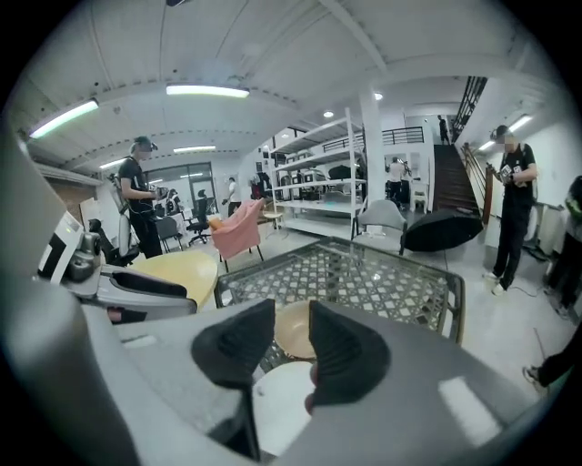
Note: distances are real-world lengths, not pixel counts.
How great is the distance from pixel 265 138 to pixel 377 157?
3.474 meters

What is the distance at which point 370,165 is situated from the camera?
1.802m

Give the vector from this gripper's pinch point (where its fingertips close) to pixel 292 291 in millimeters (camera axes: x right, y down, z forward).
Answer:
(4, 124, 281)

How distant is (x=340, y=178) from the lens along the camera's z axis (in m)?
1.831

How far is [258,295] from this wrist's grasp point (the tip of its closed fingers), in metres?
0.323

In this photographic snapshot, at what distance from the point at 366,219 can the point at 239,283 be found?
1296 millimetres

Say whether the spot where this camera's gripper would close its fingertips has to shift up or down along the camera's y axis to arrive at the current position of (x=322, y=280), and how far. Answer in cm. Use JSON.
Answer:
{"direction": "down", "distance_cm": 10.3}

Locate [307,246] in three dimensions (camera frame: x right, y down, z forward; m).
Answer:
(0.068, 0.067, 0.648)

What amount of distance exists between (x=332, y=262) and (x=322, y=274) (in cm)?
8.4

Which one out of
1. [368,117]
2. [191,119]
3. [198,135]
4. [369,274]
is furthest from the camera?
[198,135]

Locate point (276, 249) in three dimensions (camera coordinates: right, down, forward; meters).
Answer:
(-0.283, 0.301, 2.309)

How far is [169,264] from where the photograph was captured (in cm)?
43.9

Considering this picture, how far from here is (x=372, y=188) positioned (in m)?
1.899

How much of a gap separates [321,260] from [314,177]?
2.070m

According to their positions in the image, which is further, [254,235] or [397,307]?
[254,235]

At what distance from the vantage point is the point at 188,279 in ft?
1.145

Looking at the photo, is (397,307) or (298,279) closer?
(397,307)

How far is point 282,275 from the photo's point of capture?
46.3 cm

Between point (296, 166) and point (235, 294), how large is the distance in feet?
8.474

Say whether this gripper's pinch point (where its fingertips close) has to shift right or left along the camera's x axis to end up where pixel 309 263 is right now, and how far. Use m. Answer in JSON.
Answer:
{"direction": "right", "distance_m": 0.070}

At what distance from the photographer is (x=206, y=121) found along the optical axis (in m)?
2.333

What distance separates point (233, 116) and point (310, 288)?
3.744m

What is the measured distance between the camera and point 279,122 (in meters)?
3.007

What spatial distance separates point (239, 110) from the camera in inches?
88.62

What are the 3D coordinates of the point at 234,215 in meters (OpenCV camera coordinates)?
(-0.863, -0.247, 1.892)

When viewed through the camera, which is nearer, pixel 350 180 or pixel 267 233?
pixel 350 180

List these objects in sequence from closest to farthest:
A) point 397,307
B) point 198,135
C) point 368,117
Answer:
point 397,307 < point 368,117 < point 198,135
